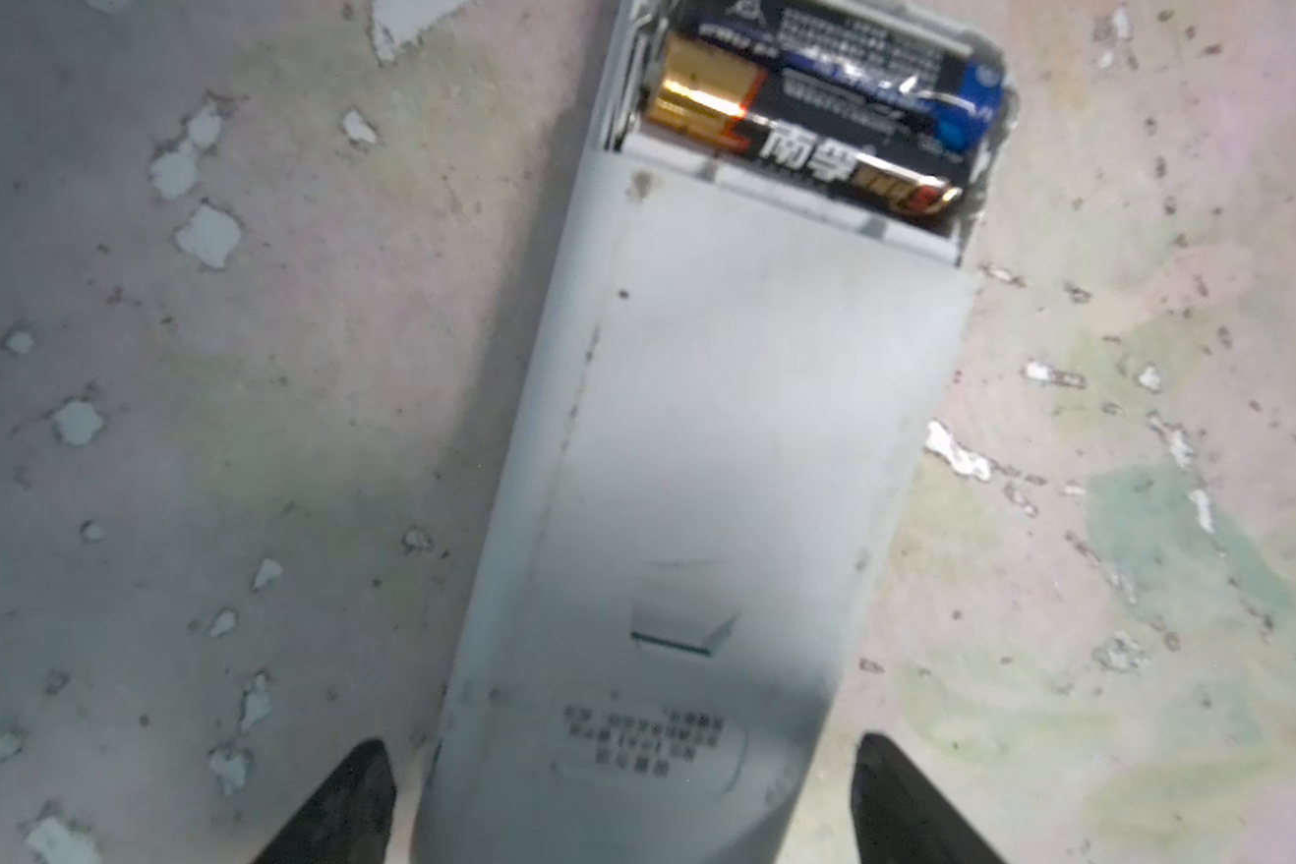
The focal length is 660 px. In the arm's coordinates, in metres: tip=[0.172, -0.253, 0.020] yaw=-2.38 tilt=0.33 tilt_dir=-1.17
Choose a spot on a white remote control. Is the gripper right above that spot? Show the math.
White remote control: at (709, 475)
Spot straight below the gripper: (610, 769)
Gap right in the picture ~ 0.012 m
Gap up in the picture ~ 0.041 m
Picture right, in the arm's axes = (cos(yaw), sin(yaw)) = (cos(-2.38), sin(-2.38)) = (-0.724, -0.690)
Picture up, in the arm's axes = (-sin(yaw), cos(yaw)) = (0.690, -0.724)
Move = gap right * picture right + gap up * picture up = 0.012 * (-0.724, -0.690) + 0.041 * (0.690, -0.724) = (0.020, -0.038) m
Goal = tip + move = (0.172, -0.253) + (0.020, -0.038) = (0.192, -0.291) m
Length of the move = sqrt(0.020**2 + (-0.038)**2) = 0.043 m
Lined up (within 0.02 m)? 0.043 >= 0.02, so no
